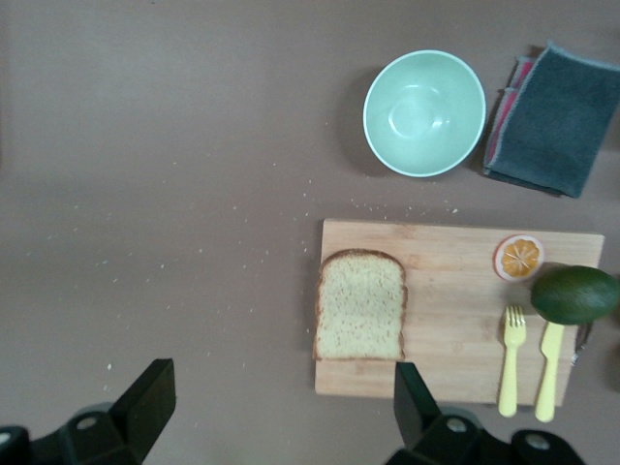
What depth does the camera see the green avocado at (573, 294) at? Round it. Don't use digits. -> thirty-nine centimetres
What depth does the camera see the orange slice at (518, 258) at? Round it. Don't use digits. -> forty-four centimetres
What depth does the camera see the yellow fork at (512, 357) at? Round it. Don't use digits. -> forty-seven centimetres
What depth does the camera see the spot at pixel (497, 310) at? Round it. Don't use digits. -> forty-six centimetres
